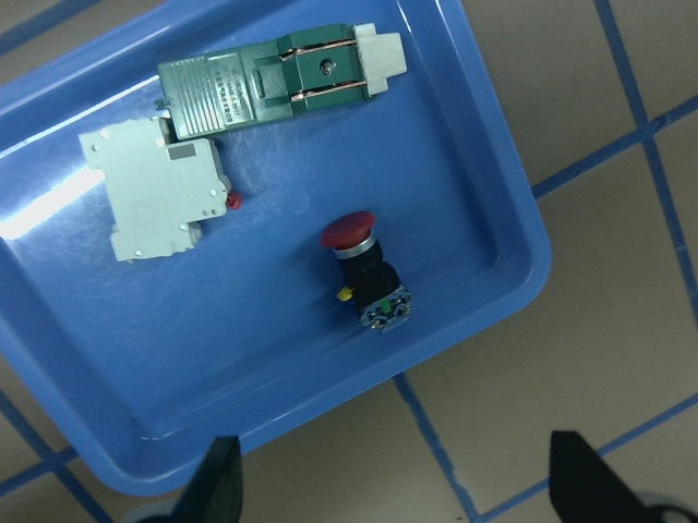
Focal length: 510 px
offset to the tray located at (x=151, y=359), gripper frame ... 14 cm to the left; 2 cm down; 16 cm forward
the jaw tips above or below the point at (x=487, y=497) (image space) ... above
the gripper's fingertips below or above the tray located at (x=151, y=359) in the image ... below
